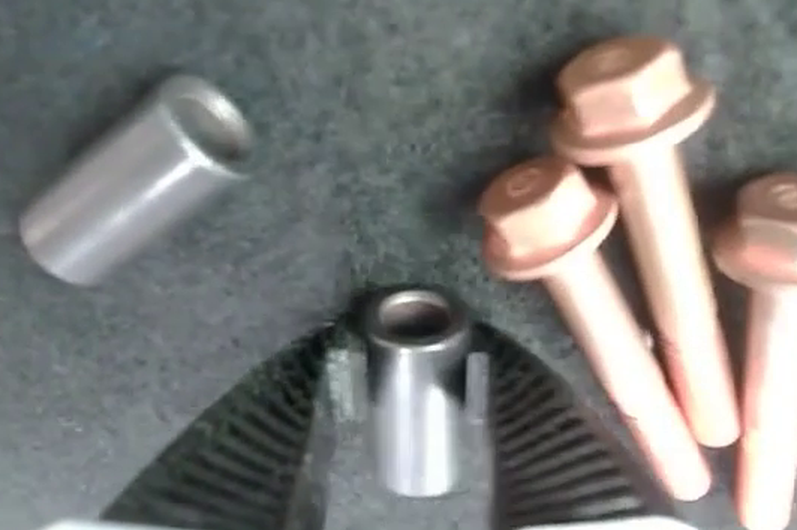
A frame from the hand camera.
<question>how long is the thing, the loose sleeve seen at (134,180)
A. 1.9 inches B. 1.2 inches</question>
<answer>A. 1.9 inches</answer>
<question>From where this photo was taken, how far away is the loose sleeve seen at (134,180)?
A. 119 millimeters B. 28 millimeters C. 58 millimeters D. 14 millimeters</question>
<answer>A. 119 millimeters</answer>
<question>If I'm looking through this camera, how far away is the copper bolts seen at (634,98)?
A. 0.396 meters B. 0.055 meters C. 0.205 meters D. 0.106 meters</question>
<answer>D. 0.106 meters</answer>
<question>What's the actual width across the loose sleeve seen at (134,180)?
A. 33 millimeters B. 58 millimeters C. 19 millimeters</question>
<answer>C. 19 millimeters</answer>
